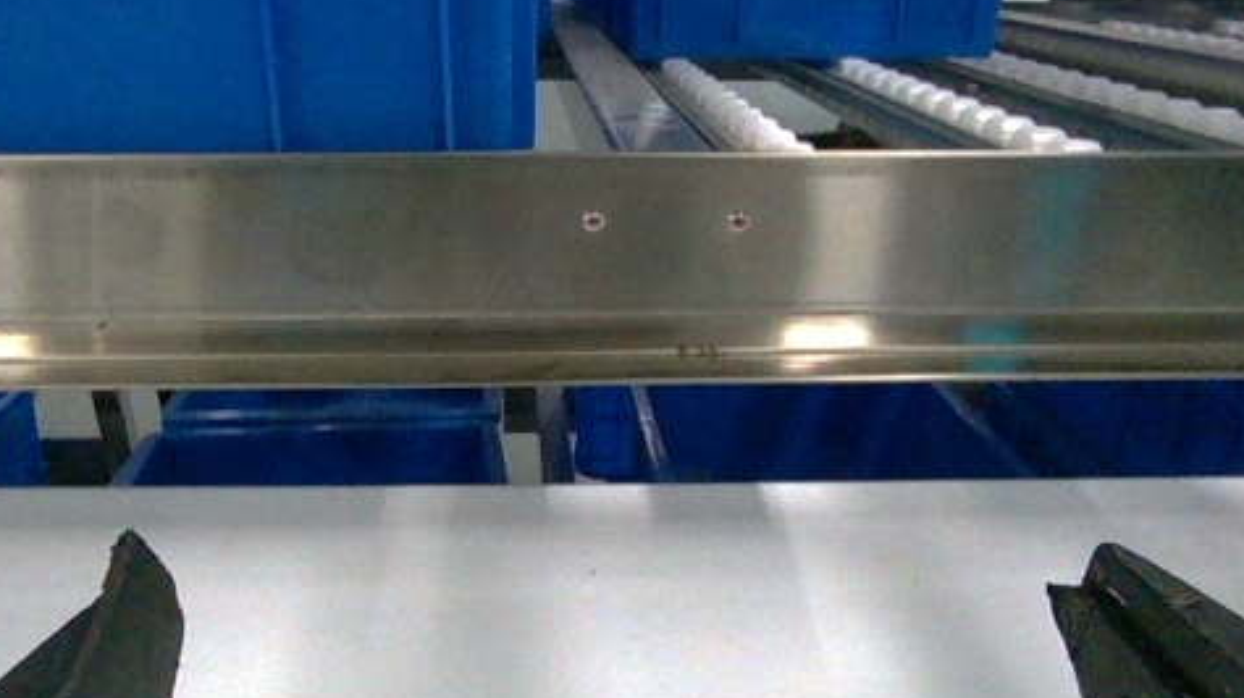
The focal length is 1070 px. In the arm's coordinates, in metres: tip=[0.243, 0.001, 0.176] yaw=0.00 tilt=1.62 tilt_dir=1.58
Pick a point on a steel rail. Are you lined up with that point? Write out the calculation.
Steel rail: pixel (513, 263)
Going straight down, the gripper lands: below the image
Error right in the image: about -0.020 m
Error up in the image: about 0.317 m
Image right, in the arm's axes = (cos(yaw), sin(yaw)) = (cos(0.00), sin(0.00)) = (1.000, 0.000)
Image up, in the arm's axes = (-sin(yaw), cos(yaw)) = (0.000, 1.000)
Move = error right * image right + error up * image up = -0.020 * (1.000, 0.000) + 0.317 * (0.000, 1.000) = (-0.020, 0.317) m
Goal = tip + move = (0.243, 0.001) + (-0.020, 0.317) = (0.223, 0.318) m
Distance to move = sqrt((-0.020)^2 + 0.317^2) = 0.318 m
Lined up (within 0.02 m)? 0.318 >= 0.02, so no
